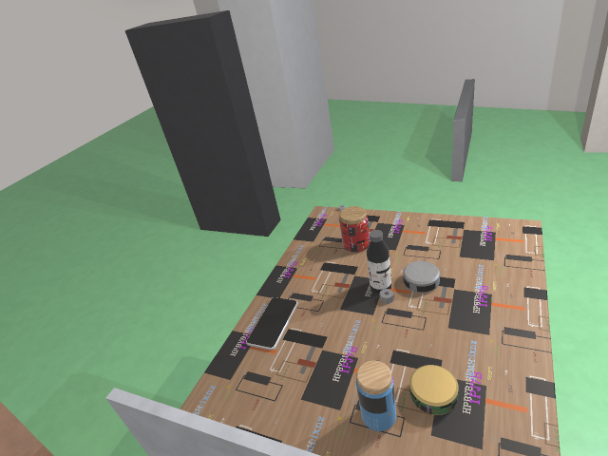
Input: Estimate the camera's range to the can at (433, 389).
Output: 73.3 cm
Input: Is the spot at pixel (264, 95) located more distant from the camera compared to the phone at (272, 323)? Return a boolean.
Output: True
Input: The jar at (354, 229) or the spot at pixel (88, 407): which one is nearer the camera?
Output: The jar at (354, 229)
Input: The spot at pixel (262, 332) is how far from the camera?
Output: 95.4 cm
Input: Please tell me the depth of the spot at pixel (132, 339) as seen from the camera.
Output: 211.2 cm
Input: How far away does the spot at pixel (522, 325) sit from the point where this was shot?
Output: 85.5 cm
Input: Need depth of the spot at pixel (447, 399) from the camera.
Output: 71.4 cm
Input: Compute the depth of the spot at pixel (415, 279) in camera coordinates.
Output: 97.0 cm
